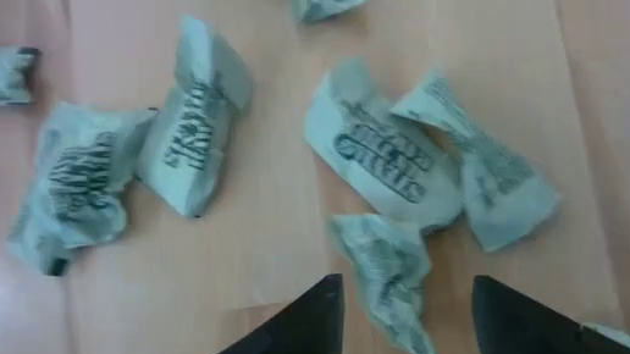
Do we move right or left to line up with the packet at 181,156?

left

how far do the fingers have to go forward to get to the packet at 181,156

3.5 centimeters ahead.

